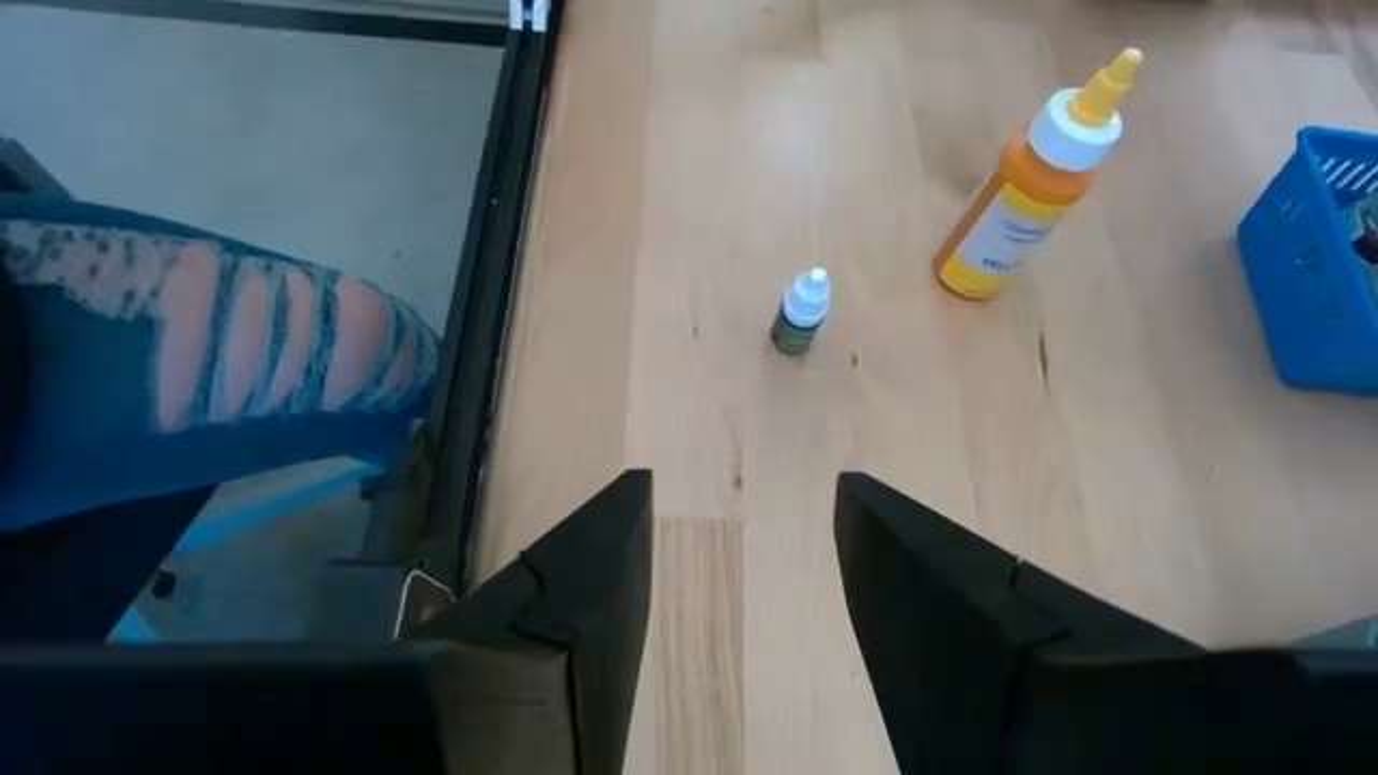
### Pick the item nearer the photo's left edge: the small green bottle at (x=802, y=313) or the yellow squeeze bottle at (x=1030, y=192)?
the small green bottle

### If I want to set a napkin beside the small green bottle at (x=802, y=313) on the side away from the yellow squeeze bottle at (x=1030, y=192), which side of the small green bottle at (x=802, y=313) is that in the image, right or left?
left

